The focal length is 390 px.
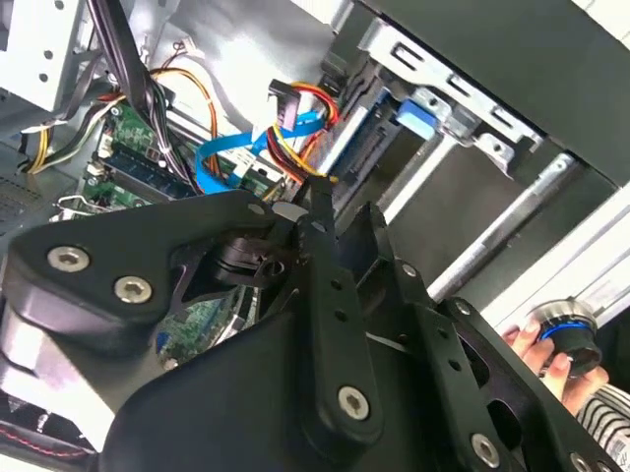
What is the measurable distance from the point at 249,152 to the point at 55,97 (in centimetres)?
13.4

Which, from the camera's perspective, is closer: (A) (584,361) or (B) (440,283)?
(B) (440,283)

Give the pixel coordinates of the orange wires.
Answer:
[329, 99]

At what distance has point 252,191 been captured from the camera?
1.101 ft

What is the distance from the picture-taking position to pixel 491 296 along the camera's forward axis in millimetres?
189

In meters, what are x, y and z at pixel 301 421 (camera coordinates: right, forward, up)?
(-0.002, 0.063, -0.030)

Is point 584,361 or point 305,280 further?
point 584,361

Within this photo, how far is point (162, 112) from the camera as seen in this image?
0.245 metres

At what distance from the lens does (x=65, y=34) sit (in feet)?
0.494

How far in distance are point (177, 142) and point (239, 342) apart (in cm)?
22.2

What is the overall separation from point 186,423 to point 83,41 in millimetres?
318

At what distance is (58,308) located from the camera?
62 millimetres

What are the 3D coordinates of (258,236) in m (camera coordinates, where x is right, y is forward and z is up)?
(-0.016, 0.114, -0.001)

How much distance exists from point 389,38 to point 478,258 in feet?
0.349

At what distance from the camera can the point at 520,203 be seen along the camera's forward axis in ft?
0.561

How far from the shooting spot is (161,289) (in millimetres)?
71

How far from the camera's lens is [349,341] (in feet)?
0.246

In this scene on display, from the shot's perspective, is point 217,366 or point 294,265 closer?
point 217,366
